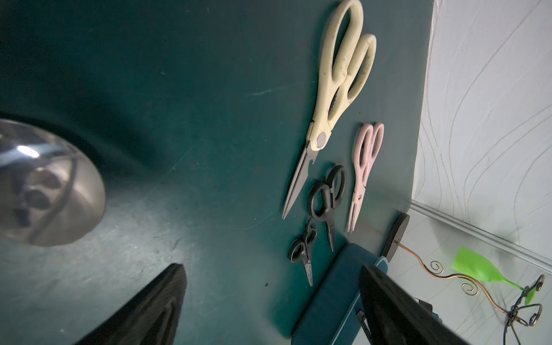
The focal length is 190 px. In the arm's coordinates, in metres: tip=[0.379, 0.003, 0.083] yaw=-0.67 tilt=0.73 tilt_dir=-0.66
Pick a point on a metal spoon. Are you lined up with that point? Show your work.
Metal spoon: at (52, 191)
Going straight down, the gripper lands at: (210, 207)
Offset right in the image: about -0.062 m
Offset up in the image: about 0.048 m
Image right, in the arm's axes = (cos(yaw), sin(yaw)) = (cos(-0.67), sin(-0.67)) = (0.784, -0.621)
Image up, in the arm's axes = (-sin(yaw), cos(yaw)) = (0.621, 0.784)
Move = offset right * image right + offset up * image up = -0.062 * (0.784, -0.621) + 0.048 * (0.621, 0.784) = (-0.019, 0.076) m
New position = tip + move = (0.379, 0.003) + (-0.019, 0.076) = (0.360, 0.079) m
Distance to move = sqrt((-0.019)^2 + 0.076^2) = 0.078 m
Lined up (within 0.02 m)? 0.078 >= 0.02, so no
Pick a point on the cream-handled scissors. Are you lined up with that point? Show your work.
Cream-handled scissors: at (351, 65)
Going straight down, the gripper lands at: (210, 207)
Offset right in the image: about 0.153 m
Offset up in the image: about 0.087 m
Image right, in the arm's axes = (cos(yaw), sin(yaw)) = (cos(-0.67), sin(-0.67)) = (0.784, -0.621)
Image up, in the arm's axes = (-sin(yaw), cos(yaw)) = (0.621, 0.784)
Move = offset right * image right + offset up * image up = 0.153 * (0.784, -0.621) + 0.087 * (0.621, 0.784) = (0.174, -0.027) m
New position = tip + move = (0.379, 0.003) + (0.174, -0.027) = (0.553, -0.024) m
Distance to move = sqrt(0.174^2 + (-0.027)^2) = 0.176 m
Lined up (within 0.02 m)? 0.176 >= 0.02, so no
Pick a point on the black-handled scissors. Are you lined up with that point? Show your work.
Black-handled scissors: at (332, 197)
Going straight down, the gripper lands at: (210, 207)
Offset right in the image: about 0.155 m
Offset up in the image: about -0.057 m (measured parallel to the ground, though from here the point appears above the landing spot)
Image right, in the arm's axes = (cos(yaw), sin(yaw)) = (cos(-0.67), sin(-0.67)) = (0.784, -0.621)
Image up, in the arm's axes = (-sin(yaw), cos(yaw)) = (0.621, 0.784)
Move = offset right * image right + offset up * image up = 0.155 * (0.784, -0.621) + (-0.057) * (0.621, 0.784) = (0.086, -0.141) m
New position = tip + move = (0.379, 0.003) + (0.086, -0.141) = (0.465, -0.138) m
Distance to move = sqrt(0.086^2 + (-0.141)^2) = 0.165 m
Lined up (within 0.02 m)? 0.165 >= 0.02, so no
